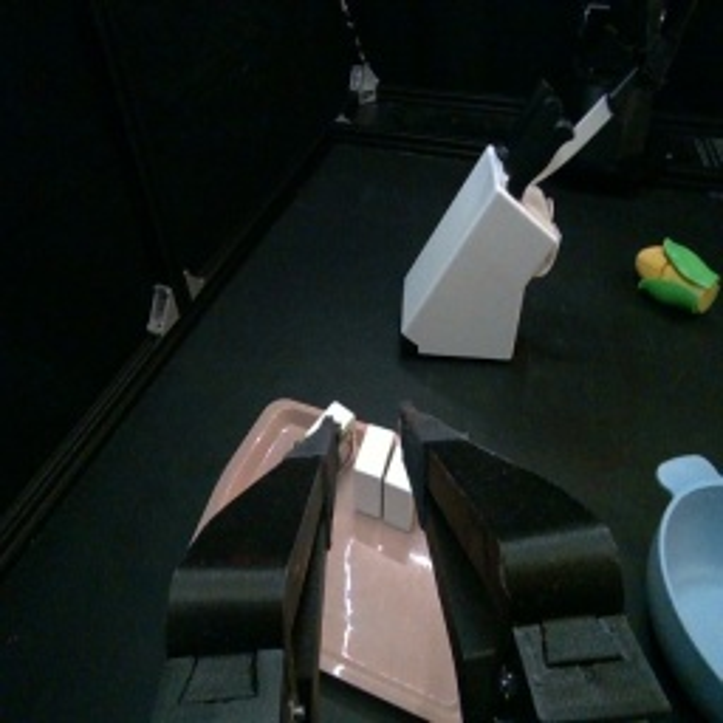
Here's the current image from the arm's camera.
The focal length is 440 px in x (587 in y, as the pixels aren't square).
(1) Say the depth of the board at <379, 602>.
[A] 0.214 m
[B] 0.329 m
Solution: [B]
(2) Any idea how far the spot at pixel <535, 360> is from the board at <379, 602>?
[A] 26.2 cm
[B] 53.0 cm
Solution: [A]
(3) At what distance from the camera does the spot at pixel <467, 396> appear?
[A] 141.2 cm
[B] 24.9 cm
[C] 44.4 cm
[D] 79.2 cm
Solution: [C]
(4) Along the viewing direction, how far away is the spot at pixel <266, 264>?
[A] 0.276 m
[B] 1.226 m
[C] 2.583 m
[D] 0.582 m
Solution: [D]
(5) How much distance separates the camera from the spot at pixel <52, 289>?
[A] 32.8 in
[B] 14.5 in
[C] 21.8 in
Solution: [B]
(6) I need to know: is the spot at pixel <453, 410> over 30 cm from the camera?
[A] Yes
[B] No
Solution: [A]
